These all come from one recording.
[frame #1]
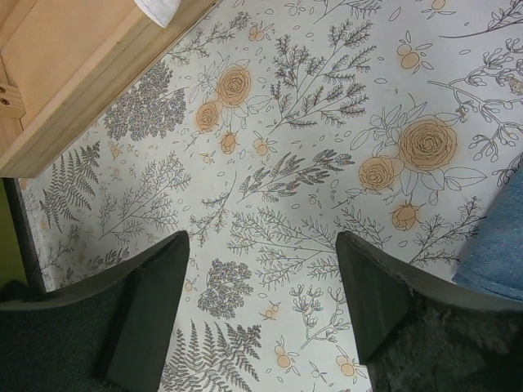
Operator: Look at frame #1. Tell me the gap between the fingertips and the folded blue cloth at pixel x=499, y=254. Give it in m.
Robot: 0.153
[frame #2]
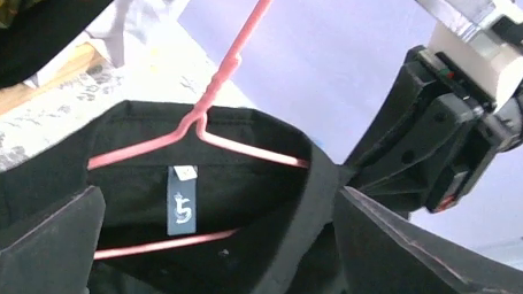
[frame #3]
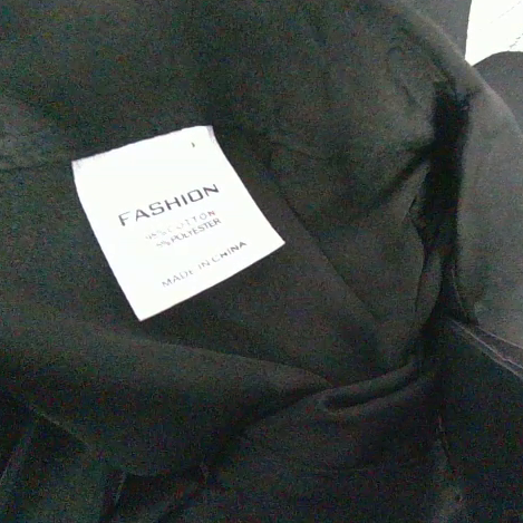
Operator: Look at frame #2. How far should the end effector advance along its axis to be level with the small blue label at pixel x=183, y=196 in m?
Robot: 0.049
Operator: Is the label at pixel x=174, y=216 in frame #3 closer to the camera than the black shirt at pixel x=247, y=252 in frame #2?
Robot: Yes.
